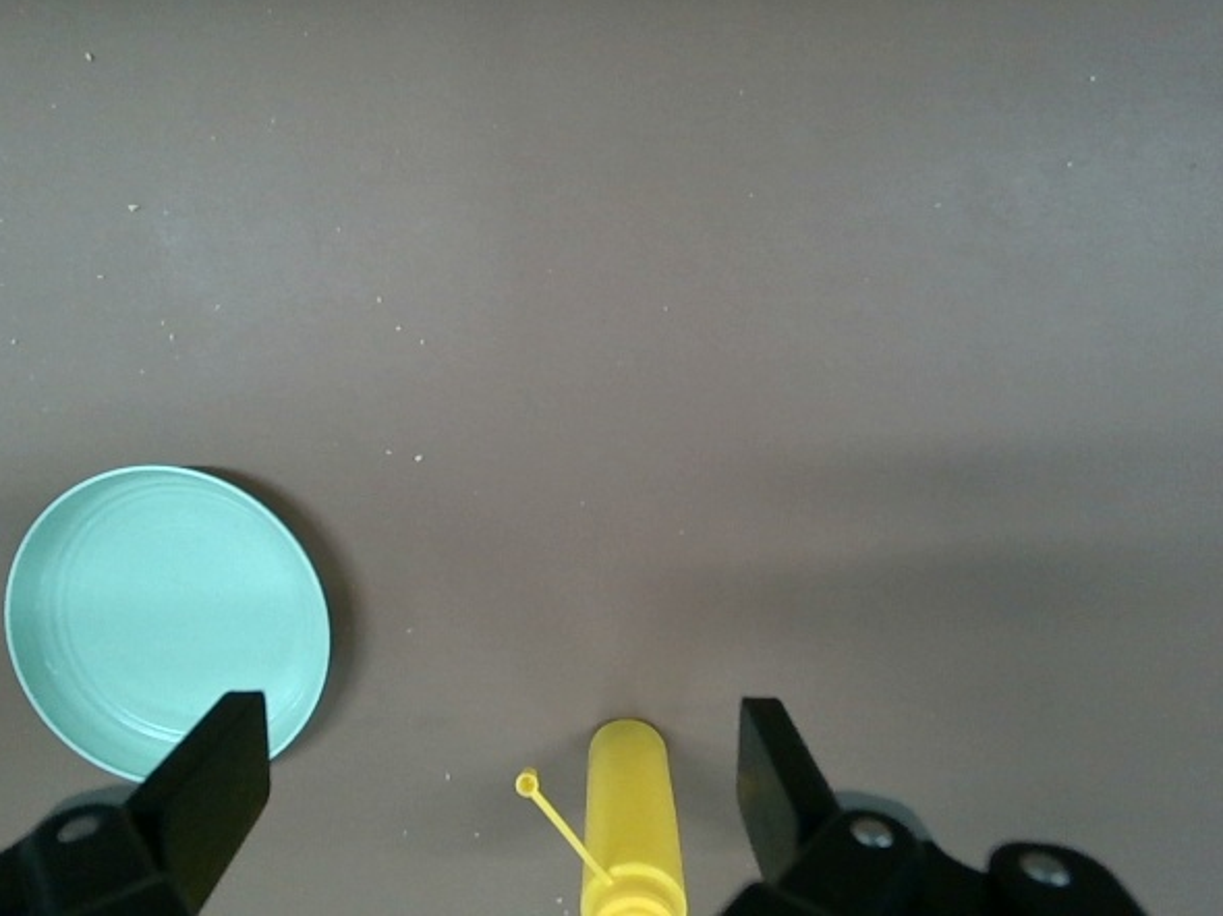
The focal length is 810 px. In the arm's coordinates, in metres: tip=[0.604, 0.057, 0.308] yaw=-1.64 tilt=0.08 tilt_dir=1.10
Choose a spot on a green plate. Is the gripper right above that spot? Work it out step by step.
Green plate: pixel (166, 620)
Spot straight below the gripper: (578, 478)
Gap right in the picture ≈ -0.256 m
Gap up in the picture ≈ -0.090 m
Picture right, in the arm's axes = (cos(yaw), sin(yaw)) = (cos(-1.64), sin(-1.64)) = (-0.069, -0.998)
Picture up, in the arm's axes = (-sin(yaw), cos(yaw)) = (0.998, -0.069)
Move = gap right · picture right + gap up · picture up = -0.256 · (-0.069, -0.998) + (-0.090) · (0.998, -0.069) = (-0.072, 0.262) m
Goal = tip + move = (0.604, 0.057) + (-0.072, 0.262) = (0.532, 0.319) m
Distance to move = √((-0.072)² + 0.262²) = 0.272 m
Lined up (within 0.02 m)? 0.272 ≥ 0.02, so no
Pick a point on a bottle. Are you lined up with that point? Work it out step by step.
Bottle: pixel (631, 813)
Spot straight below the gripper: (578, 478)
Gap right in the picture ≈ 0.029 m
Gap up in the picture ≈ -0.153 m
Picture right, in the arm's axes = (cos(yaw), sin(yaw)) = (cos(-1.64), sin(-1.64)) = (-0.069, -0.998)
Picture up, in the arm's axes = (-sin(yaw), cos(yaw)) = (0.998, -0.069)
Move = gap right · picture right + gap up · picture up = 0.029 · (-0.069, -0.998) + (-0.153) · (0.998, -0.069) = (-0.155, -0.018) m
Goal = tip + move = (0.604, 0.057) + (-0.155, -0.018) = (0.449, 0.039) m
Distance to move = √((-0.155)² + (-0.018)²) = 0.156 m
Lined up (within 0.02 m)? 0.156 ≥ 0.02, so no
